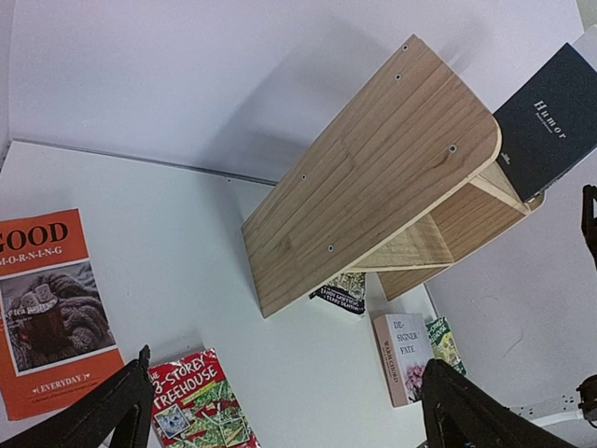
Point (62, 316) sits 32.8 centimetres from the camera.
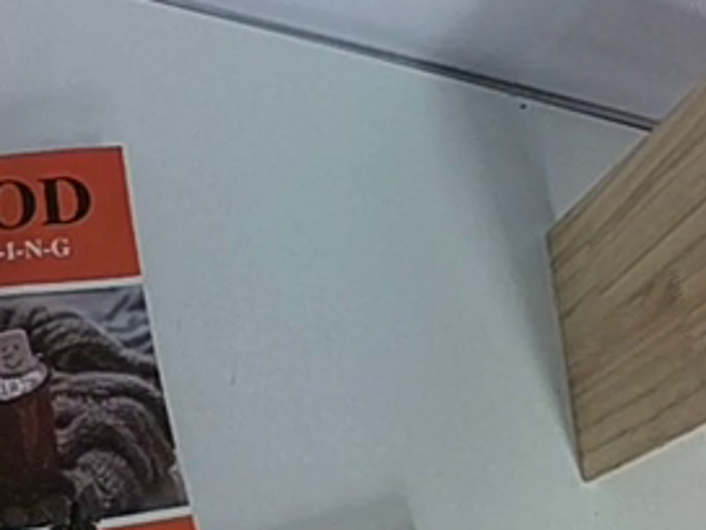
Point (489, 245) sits 64.6 centimetres from the camera.
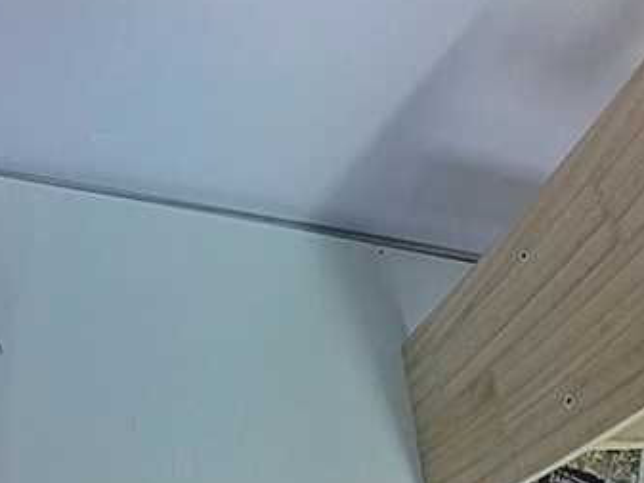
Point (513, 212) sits 78.4 centimetres from the camera.
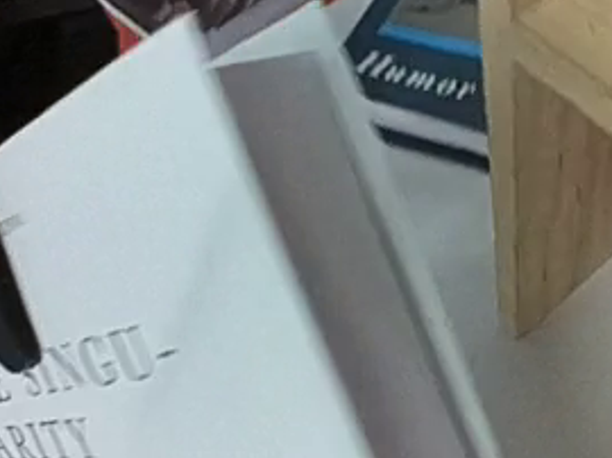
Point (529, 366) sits 37.2 centimetres from the camera.
